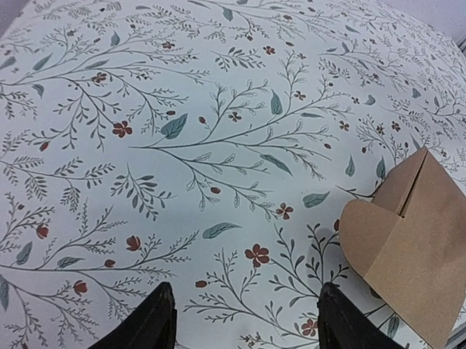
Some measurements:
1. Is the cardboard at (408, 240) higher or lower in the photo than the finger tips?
In the photo, the cardboard at (408, 240) appears higher than the finger tips.
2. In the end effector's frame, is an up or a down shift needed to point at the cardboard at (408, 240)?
It's down in the gripper's frame.
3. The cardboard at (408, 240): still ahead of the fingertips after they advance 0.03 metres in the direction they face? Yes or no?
yes
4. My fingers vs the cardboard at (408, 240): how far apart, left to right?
119 millimetres to the right, roughly.
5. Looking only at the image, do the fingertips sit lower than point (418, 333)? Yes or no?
No.
